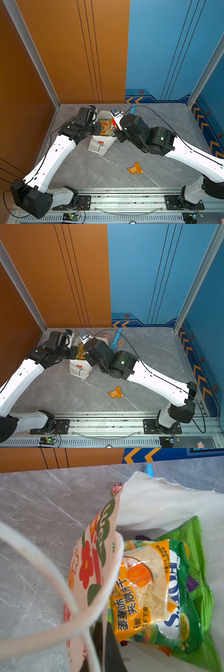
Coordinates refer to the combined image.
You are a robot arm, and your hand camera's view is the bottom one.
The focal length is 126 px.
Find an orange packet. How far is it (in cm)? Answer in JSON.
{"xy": [140, 584], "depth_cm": 13.2}
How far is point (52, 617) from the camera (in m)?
0.312
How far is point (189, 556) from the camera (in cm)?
17.4
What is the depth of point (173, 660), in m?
0.156
